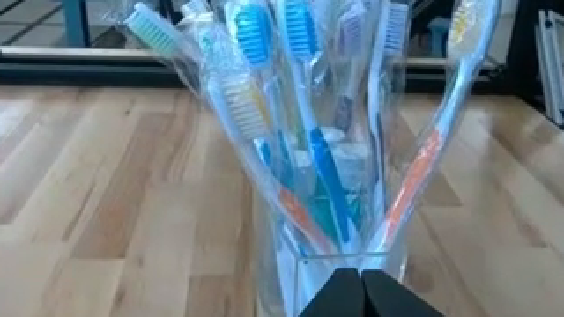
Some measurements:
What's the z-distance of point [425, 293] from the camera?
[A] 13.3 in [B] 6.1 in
[A]
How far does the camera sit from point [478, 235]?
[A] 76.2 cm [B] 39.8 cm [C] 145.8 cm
[B]
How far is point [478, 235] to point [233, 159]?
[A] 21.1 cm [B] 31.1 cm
[A]
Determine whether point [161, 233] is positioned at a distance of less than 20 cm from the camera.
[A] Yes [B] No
[B]
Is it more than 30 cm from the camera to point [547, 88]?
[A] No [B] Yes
[B]
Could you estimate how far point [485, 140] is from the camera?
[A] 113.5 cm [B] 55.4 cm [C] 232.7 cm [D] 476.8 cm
[B]
